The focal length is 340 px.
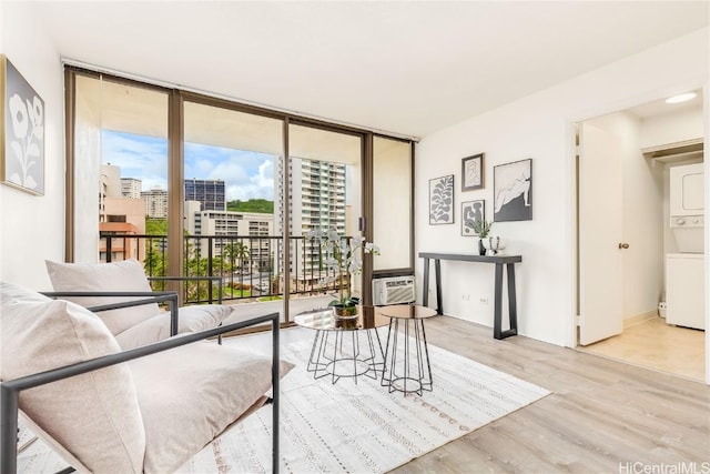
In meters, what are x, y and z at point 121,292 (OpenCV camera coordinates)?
(-1.21, 0.29, 1.76)

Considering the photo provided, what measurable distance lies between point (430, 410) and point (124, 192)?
3.07 metres

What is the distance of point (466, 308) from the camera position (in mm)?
4109

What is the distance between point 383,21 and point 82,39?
213 centimetres

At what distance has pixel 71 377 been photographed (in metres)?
0.71

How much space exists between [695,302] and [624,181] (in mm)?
1465

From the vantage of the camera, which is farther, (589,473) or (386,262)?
(386,262)

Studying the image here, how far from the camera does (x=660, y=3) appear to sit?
2045 mm

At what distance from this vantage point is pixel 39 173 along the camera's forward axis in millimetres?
2004

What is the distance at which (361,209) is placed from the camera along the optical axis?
4492 millimetres

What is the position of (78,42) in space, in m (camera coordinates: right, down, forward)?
(-2.00, -1.40, 2.44)

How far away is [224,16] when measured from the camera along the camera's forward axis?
2139 mm

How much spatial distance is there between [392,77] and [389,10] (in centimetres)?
89

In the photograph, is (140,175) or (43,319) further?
(140,175)

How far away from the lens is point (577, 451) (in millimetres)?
1565

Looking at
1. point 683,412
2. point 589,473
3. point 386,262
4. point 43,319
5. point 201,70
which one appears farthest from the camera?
point 386,262

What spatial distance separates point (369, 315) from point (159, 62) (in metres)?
2.61

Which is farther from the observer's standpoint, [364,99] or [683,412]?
[364,99]

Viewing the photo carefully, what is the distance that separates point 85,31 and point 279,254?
102 inches

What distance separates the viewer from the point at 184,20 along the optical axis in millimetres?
2186

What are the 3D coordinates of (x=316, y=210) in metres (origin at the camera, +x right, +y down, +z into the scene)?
(-0.53, -0.37, 4.64)

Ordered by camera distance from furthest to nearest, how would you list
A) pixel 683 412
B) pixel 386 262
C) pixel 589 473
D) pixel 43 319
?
pixel 386 262
pixel 683 412
pixel 589 473
pixel 43 319

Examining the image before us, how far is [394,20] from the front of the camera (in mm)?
2184
